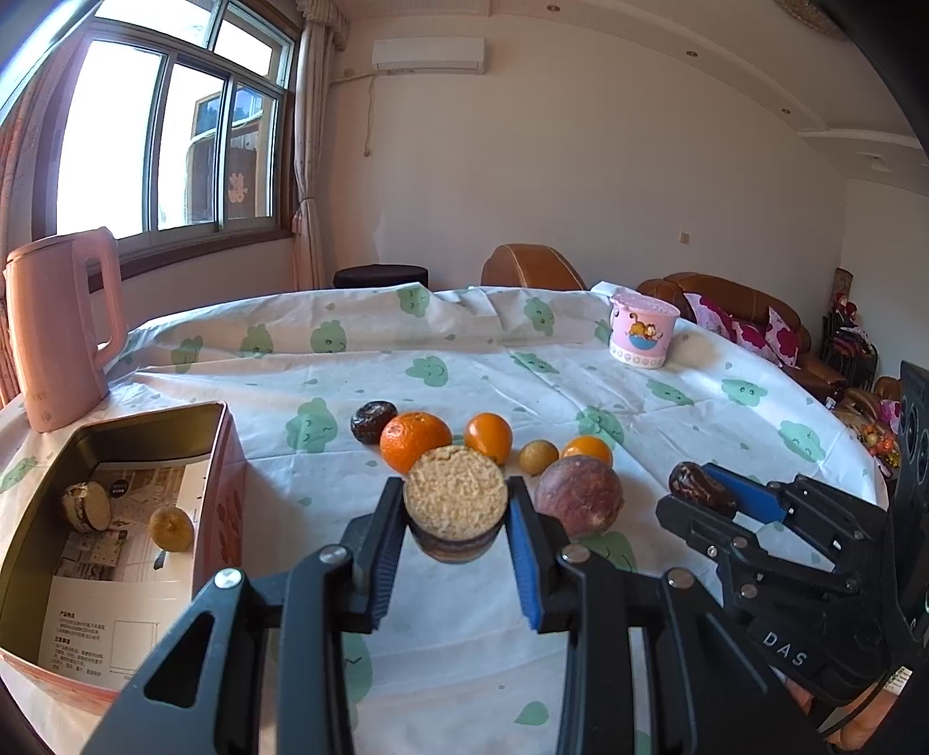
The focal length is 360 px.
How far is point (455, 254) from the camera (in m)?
2.42
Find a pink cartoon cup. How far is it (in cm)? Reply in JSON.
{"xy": [643, 320], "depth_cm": 40.6}
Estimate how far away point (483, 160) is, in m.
2.09
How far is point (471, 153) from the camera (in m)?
2.06
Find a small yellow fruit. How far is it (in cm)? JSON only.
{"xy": [537, 455], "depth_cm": 22.8}
